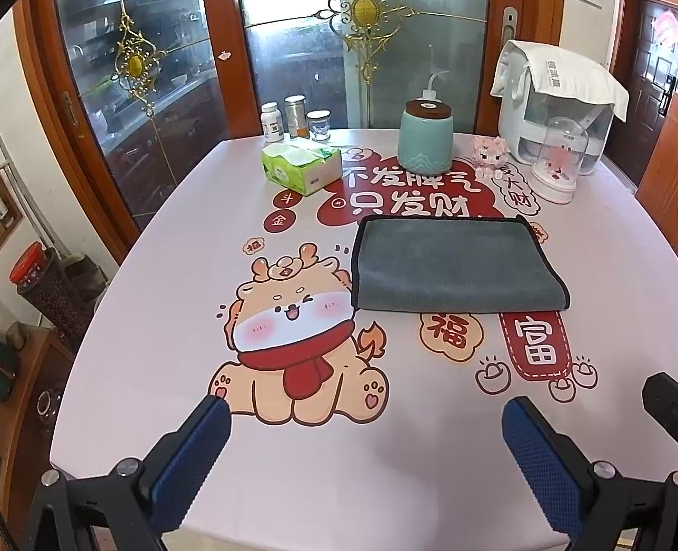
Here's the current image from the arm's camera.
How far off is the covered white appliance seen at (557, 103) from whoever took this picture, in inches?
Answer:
20.2 in
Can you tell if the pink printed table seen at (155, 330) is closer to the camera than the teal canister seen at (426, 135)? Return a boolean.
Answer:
True
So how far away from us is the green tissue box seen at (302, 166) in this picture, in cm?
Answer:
55.2 cm
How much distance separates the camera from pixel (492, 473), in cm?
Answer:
25.3 cm
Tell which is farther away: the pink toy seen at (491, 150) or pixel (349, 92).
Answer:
Pixel (349, 92)
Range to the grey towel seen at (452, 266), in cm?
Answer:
43.0 cm
